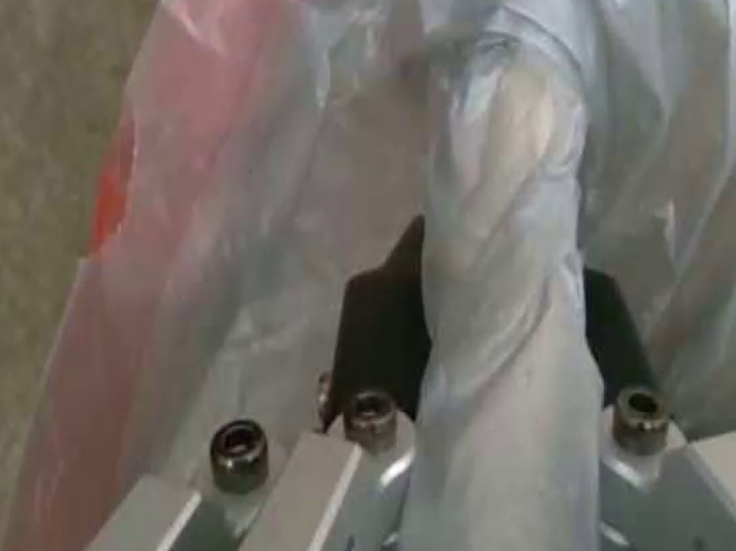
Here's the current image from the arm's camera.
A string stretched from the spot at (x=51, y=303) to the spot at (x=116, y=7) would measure 13.2 centimetres.
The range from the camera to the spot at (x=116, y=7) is 38.6 centimetres.
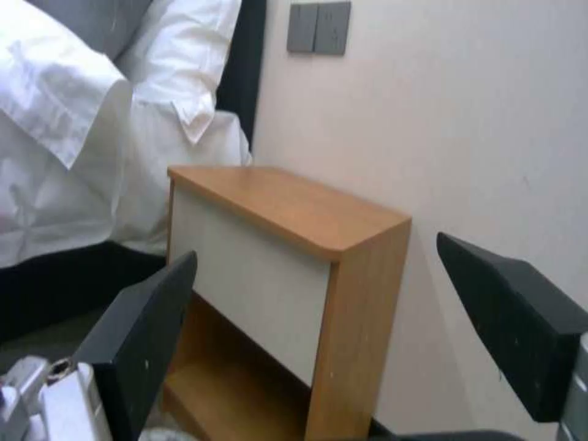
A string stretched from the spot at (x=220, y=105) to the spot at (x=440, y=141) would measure 56.9 centimetres.
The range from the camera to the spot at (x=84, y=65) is 36.0 centimetres.
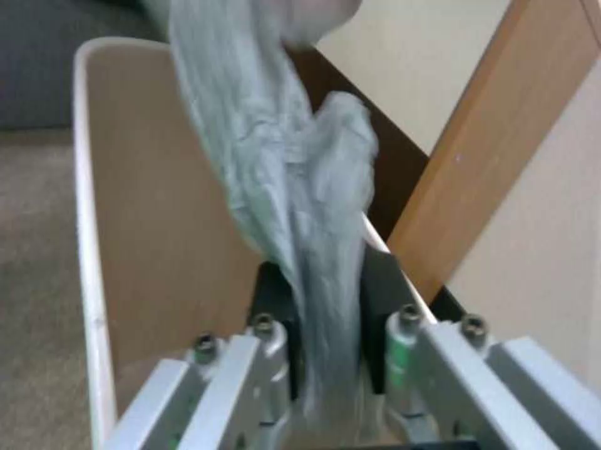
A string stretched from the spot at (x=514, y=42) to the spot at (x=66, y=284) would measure 54.6 centimetres.
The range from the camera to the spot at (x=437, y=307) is 64.7 centimetres.
